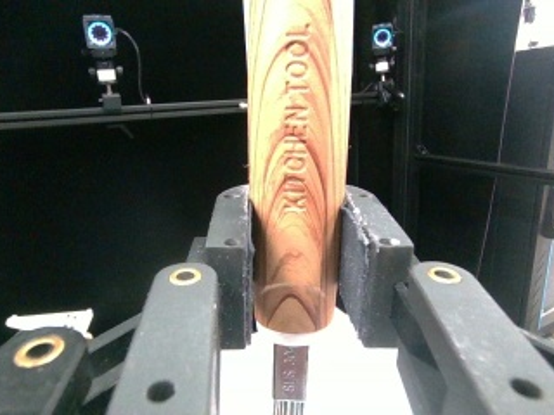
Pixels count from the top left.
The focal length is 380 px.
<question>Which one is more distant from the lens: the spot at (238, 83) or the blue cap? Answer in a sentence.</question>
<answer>I can't answer that: there isn't a blue cap in the photo.</answer>
